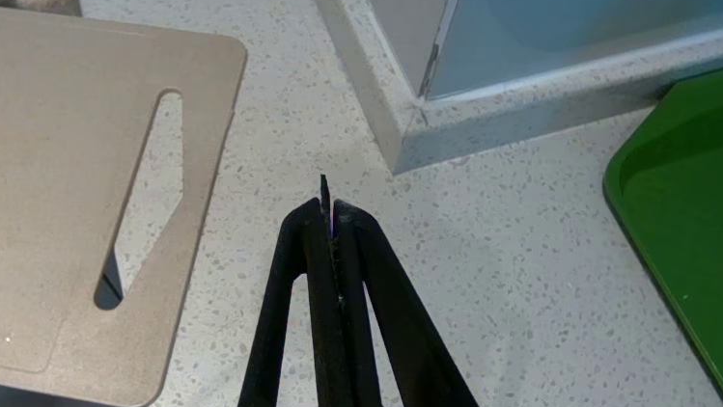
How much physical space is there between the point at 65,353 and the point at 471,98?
0.28 m

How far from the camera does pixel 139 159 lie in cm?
39.7

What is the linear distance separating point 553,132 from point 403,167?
109 mm

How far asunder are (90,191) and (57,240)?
1.53 inches

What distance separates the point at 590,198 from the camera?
1.377 feet

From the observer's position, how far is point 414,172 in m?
0.42

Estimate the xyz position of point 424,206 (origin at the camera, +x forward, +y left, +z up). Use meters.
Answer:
(0.403, -0.038, -0.003)

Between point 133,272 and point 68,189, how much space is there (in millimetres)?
74

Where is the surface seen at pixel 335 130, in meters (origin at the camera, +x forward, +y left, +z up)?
(0.425, 0.019, 0.049)

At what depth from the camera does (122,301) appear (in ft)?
1.15

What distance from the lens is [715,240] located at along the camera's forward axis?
41.2 cm

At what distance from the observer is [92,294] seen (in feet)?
1.14

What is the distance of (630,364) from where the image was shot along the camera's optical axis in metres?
0.36

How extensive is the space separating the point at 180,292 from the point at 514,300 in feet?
0.65

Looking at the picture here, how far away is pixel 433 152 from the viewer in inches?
16.03

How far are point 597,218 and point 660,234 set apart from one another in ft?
0.12

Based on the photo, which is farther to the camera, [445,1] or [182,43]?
[182,43]

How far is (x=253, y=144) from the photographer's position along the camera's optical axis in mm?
414

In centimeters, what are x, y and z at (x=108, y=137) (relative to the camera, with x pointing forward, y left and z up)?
(40.2, 17.0, 4.5)
